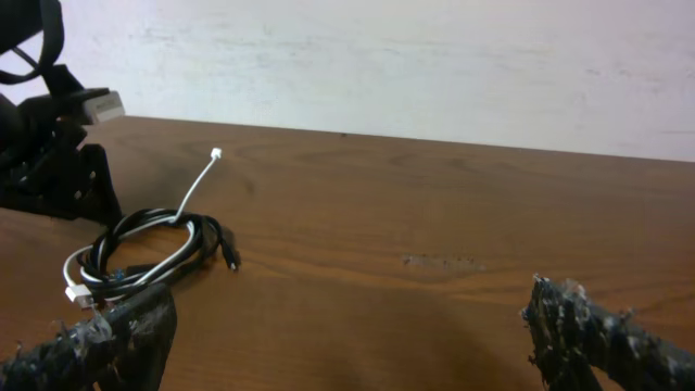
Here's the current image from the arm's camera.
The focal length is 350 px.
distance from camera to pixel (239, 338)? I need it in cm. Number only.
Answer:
27.1
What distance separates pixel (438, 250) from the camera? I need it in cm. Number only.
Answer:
36.1
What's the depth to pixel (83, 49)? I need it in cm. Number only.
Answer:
58.9
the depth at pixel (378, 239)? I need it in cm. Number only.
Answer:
37.2
